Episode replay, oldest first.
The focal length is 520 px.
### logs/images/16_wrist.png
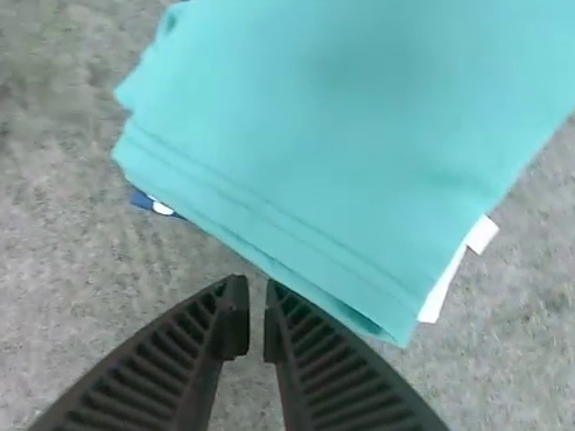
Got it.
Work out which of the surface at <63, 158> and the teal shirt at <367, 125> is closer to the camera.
teal shirt at <367, 125>
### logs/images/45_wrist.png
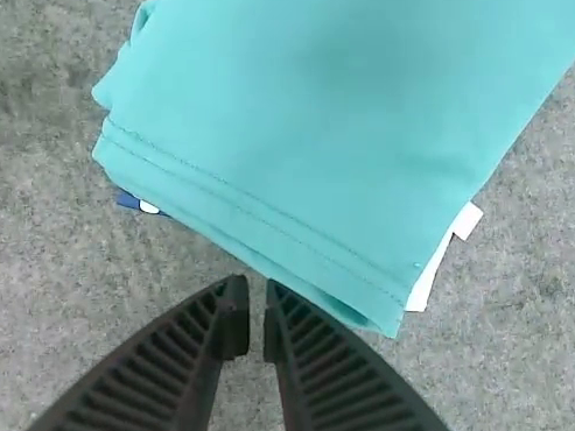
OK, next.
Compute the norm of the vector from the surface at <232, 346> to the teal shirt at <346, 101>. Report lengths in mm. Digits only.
107
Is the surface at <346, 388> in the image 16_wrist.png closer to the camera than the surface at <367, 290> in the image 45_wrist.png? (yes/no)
yes
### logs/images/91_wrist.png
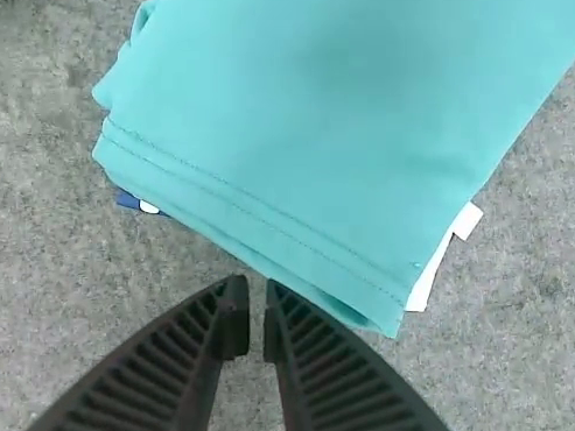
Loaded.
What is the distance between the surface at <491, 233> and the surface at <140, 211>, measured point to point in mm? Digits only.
188
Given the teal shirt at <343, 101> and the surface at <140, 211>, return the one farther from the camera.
surface at <140, 211>
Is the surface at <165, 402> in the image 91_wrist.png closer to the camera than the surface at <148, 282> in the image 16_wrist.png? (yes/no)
yes
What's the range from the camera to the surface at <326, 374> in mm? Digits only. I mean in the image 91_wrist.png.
99
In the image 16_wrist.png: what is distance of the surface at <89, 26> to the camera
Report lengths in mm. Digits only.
255
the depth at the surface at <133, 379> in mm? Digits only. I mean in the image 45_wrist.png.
95
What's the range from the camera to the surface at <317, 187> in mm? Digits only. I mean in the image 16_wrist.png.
201
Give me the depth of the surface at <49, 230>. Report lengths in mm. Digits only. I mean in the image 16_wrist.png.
266
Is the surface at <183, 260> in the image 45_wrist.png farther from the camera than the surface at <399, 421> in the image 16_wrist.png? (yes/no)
yes
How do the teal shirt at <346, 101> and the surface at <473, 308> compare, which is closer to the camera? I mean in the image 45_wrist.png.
teal shirt at <346, 101>
